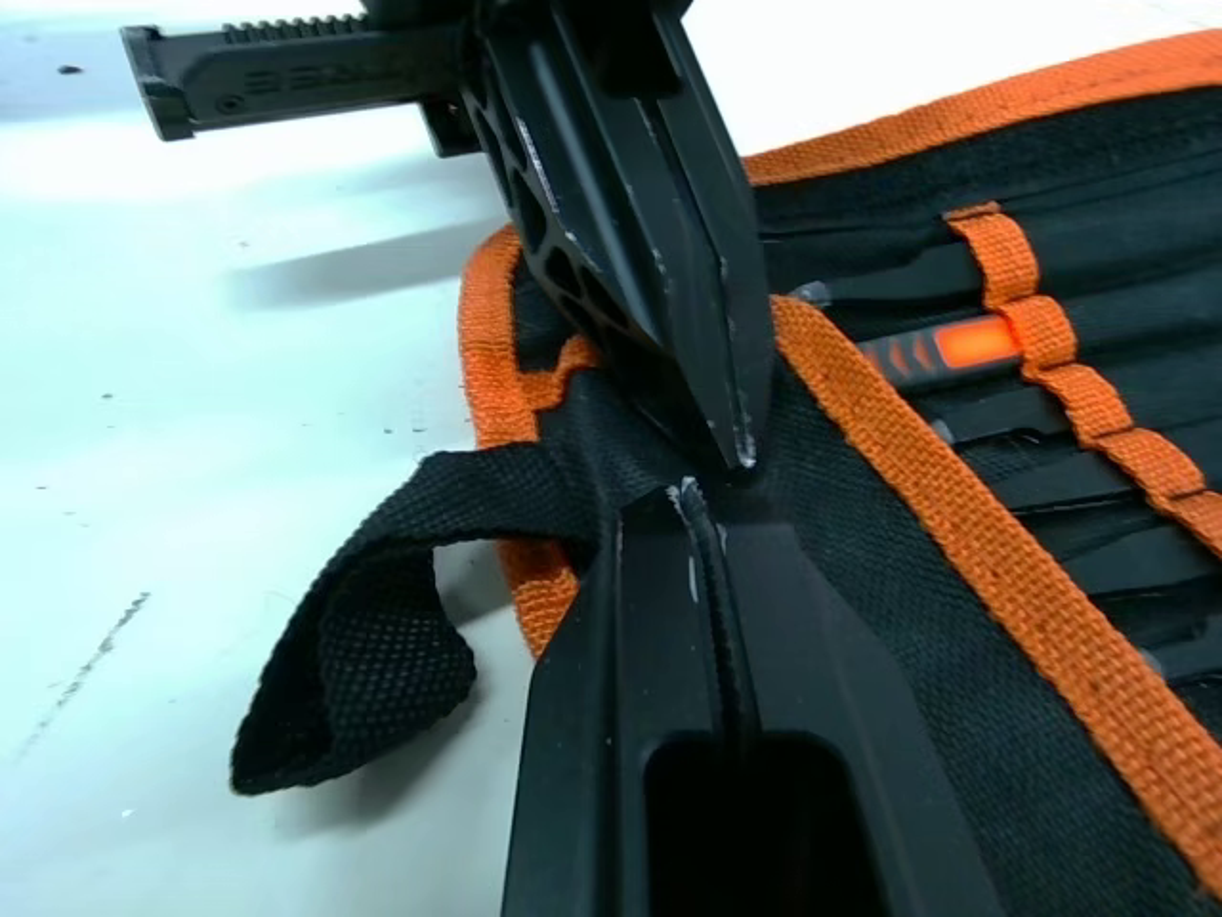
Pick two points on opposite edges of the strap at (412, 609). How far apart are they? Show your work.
True size: about 5.4 cm
Opposite edges: (265, 792), (543, 449)
Size in the image = sqrt((543 - 265)^2 + (792 - 449)^2) = 442 px
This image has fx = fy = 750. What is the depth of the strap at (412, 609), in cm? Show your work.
Distance = focal length * true size / size in the image = 750 * 5.4 / 442 = 9.2 cm
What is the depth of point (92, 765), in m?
0.087
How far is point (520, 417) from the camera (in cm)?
11.4
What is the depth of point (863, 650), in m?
0.067
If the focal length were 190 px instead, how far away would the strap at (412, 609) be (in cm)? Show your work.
Distance = focal length * true size / size in the image = 190 * 5.4 / 442 = 2.3 cm
